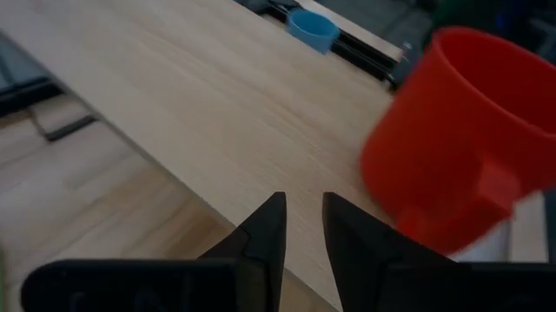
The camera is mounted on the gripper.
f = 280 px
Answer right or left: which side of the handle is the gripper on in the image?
left
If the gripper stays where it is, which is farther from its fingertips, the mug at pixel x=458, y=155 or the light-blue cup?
light-blue cup
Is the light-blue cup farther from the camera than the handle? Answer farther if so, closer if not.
farther
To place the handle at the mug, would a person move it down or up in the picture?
up
